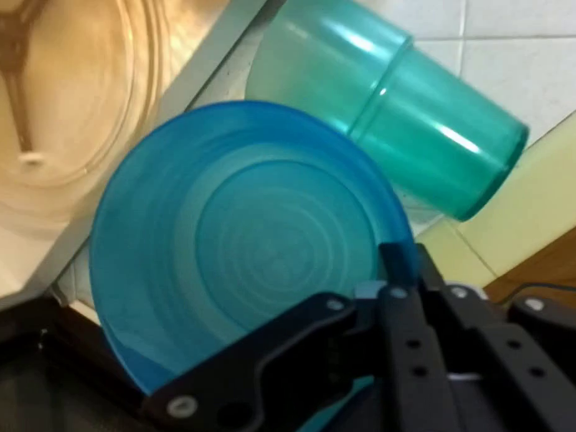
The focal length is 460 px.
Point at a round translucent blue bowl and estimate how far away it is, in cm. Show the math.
Location: (248, 215)
Edge pixels: (92, 289), (367, 156)
Span in pixels = √((367 - 92)² + (289 - 156)²) = 305 px
True span ≈ 11.2 cm
Distance from the camera = focal length · true span / span in pixels = 460 · 11.2 / 305 = 16.9 cm
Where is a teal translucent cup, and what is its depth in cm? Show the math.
Location: (342, 69)
Edge pixels: (267, 30), (508, 173)
Span in pixels = √((508 - 267)² + (173 - 30)²) = 280 px
True span ≈ 14.2 cm
Distance from the camera = focal length · true span / span in pixels = 460 · 14.2 / 280 = 23.3 cm
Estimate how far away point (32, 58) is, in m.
0.334
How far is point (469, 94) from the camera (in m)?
0.238
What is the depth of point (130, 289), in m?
0.175
